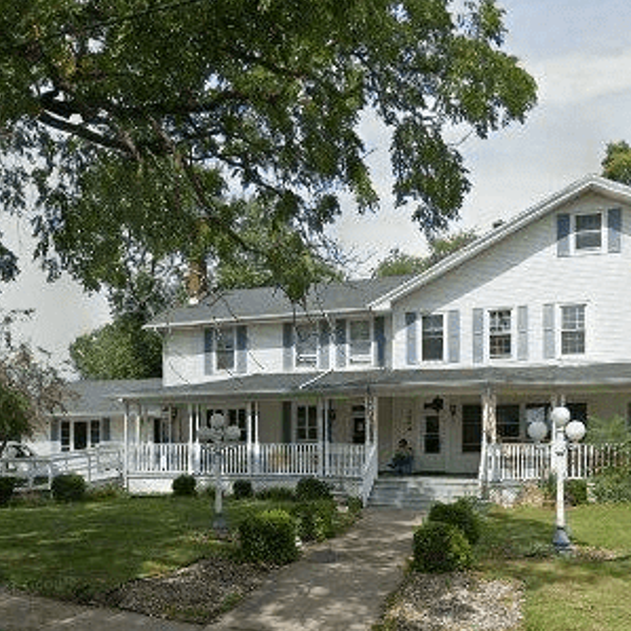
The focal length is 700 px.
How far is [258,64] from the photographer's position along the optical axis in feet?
24.8

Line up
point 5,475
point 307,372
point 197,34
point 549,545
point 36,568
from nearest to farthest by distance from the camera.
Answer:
point 197,34
point 36,568
point 549,545
point 5,475
point 307,372

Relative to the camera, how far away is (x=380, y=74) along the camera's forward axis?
27.1 ft

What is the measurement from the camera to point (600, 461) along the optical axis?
1818 centimetres

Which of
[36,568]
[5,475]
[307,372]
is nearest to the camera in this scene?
[36,568]

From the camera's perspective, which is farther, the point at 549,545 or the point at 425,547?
the point at 549,545

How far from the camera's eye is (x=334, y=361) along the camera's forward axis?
24.3m

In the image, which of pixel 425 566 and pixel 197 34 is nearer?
pixel 197 34

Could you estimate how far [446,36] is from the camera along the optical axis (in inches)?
327

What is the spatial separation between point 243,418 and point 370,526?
35.5 feet

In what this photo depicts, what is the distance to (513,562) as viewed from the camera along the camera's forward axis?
9.89 m

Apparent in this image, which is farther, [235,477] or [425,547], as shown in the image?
[235,477]

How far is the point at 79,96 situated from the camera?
7.96 meters

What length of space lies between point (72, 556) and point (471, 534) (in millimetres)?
6030

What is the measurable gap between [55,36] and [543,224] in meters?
17.7

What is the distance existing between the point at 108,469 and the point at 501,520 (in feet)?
49.4

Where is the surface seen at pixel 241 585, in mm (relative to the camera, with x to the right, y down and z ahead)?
(-922, 3379, 8301)

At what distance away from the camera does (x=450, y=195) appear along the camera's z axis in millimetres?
8903

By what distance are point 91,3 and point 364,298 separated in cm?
1842

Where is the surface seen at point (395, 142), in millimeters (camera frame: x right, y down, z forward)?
(894, -1894, 8656)

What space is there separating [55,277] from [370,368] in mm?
13504

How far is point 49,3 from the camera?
22.4ft

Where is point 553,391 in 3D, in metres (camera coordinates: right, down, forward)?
(6.65, 2.26, 20.10)
